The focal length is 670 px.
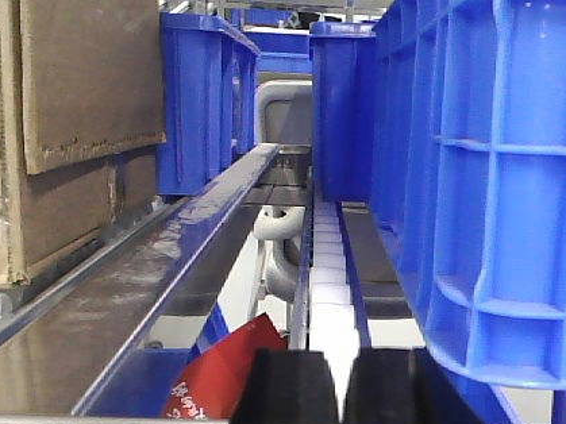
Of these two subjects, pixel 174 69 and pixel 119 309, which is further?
pixel 174 69

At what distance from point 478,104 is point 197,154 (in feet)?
1.555

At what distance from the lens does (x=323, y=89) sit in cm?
66.2

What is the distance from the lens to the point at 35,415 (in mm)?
182

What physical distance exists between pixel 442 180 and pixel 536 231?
4.6 centimetres

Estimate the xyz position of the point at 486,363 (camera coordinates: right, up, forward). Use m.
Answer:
(0.074, -0.055, 0.236)

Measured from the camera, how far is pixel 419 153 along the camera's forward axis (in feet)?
1.062

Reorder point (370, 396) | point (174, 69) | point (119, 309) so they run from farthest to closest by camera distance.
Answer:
point (174, 69) > point (119, 309) > point (370, 396)

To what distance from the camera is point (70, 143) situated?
1.294 feet

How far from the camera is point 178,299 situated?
33.1 centimetres

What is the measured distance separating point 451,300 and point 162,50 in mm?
476

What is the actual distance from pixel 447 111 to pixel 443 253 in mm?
56

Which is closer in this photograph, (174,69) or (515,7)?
(515,7)

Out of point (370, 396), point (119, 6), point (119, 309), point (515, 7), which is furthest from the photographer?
point (119, 6)

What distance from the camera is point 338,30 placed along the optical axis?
0.645 m

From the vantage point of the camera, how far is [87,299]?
30.9 cm

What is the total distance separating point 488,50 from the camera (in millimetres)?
222

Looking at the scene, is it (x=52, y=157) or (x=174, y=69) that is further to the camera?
(x=174, y=69)

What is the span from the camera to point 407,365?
0.105 m

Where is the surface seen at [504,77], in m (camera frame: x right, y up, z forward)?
(0.073, 0.045, 0.216)

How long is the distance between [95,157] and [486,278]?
0.289 metres

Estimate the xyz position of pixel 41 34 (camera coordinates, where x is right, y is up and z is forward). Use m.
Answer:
(-0.121, 0.090, 0.350)

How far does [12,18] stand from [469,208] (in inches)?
8.96
